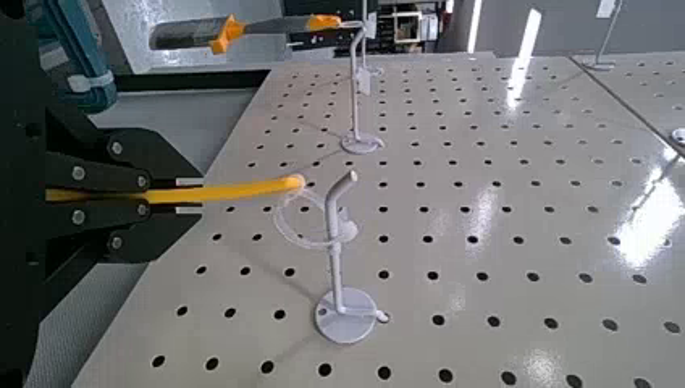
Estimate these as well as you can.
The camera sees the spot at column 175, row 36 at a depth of 42.1cm.
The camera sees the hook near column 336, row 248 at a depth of 14.9cm.
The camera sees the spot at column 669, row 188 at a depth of 25.2cm.
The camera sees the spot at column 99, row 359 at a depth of 18.1cm.
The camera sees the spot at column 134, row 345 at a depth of 18.6cm.
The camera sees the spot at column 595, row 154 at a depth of 28.9cm.
